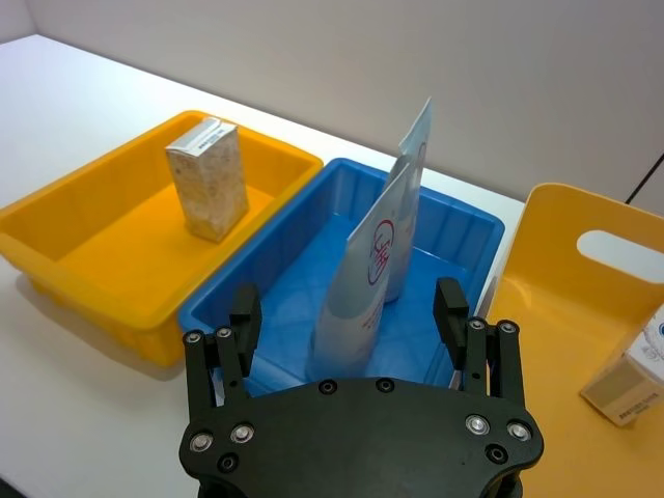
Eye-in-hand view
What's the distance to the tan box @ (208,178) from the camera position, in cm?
Estimated at 35.1 cm.
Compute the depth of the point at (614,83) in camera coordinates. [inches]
The camera is 15.8 in from the point at (614,83).
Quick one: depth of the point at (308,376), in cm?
Looks like 31.5 cm.
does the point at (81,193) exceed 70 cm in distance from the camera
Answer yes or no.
No.
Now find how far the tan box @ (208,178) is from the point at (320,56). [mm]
259 mm or so.
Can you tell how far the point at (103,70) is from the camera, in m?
The point at (103,70) sits about 0.632 m away.
